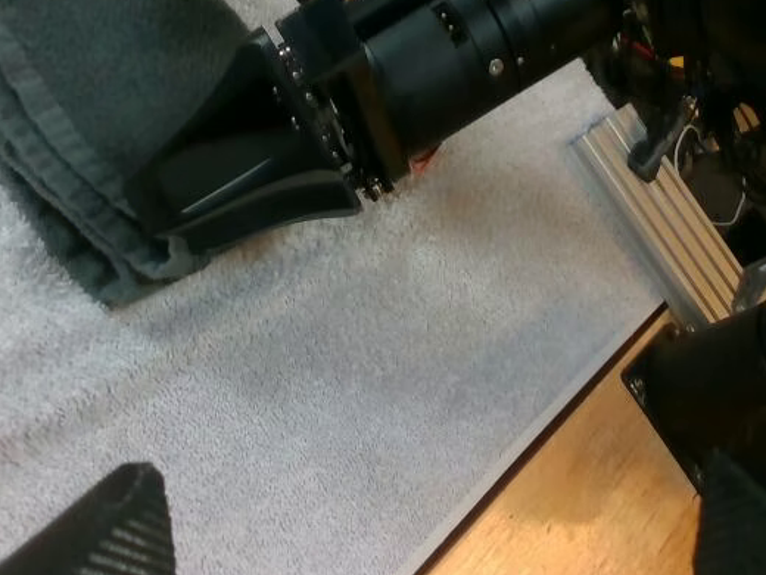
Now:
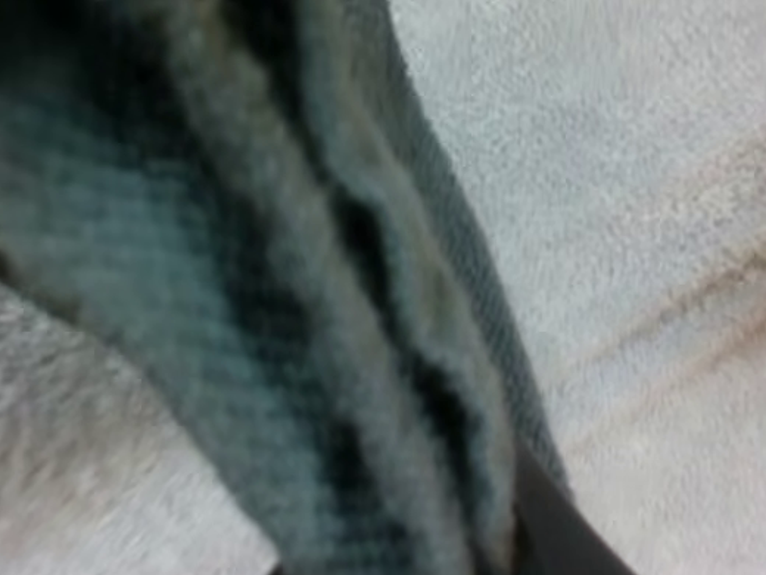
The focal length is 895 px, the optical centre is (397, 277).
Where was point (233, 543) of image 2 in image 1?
out of view
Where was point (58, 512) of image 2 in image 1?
out of view
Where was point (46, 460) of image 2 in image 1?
out of view
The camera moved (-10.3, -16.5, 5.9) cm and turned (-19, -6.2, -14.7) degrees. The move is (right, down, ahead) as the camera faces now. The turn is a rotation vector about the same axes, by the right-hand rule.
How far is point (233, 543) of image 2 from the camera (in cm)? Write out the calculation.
In image 1: out of view, so can't triangulate
Estimated depth ≈ 24.6 cm
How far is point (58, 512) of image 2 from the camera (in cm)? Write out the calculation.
In image 1: out of view, so can't triangulate
Estimated depth ≈ 22.2 cm
